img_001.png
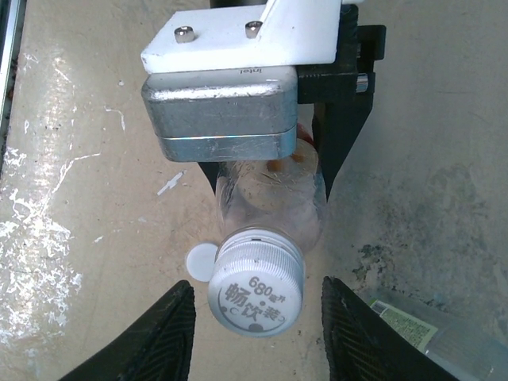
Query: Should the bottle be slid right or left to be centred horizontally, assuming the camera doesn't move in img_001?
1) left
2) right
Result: 1)
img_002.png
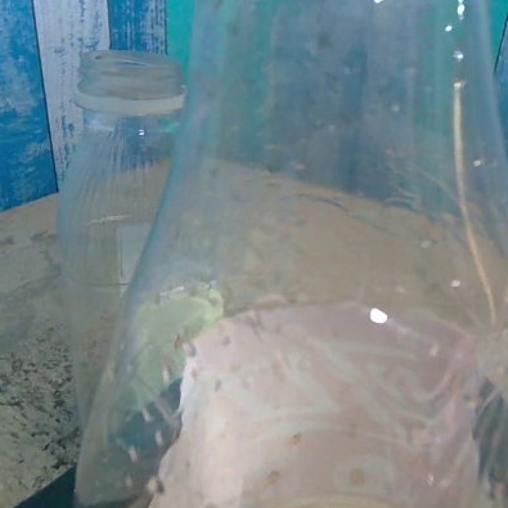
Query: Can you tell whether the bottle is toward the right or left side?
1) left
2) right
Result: 1)
